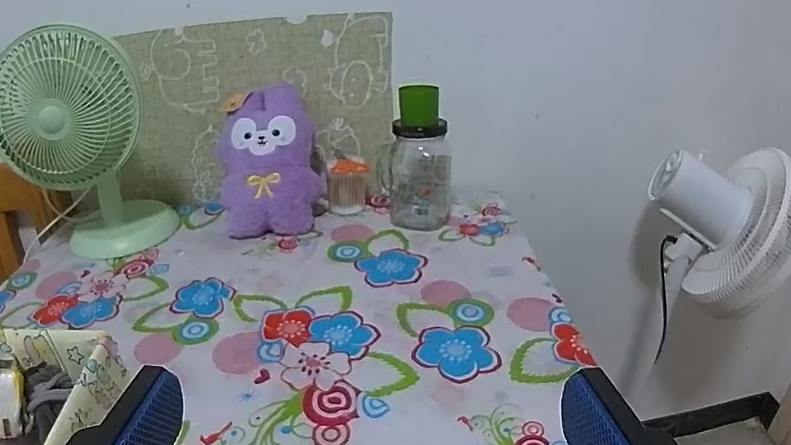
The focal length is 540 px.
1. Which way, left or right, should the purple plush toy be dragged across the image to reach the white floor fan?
Right
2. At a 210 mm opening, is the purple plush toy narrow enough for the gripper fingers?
Yes
